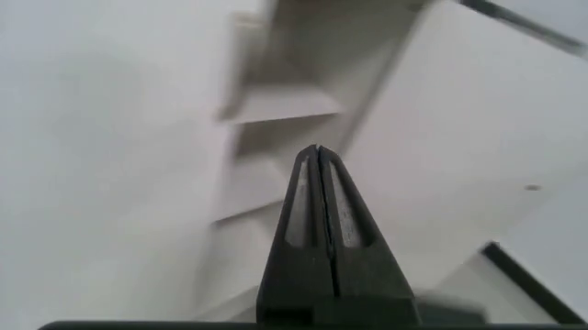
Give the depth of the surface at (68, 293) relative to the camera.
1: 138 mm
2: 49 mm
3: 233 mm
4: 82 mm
3: 233 mm
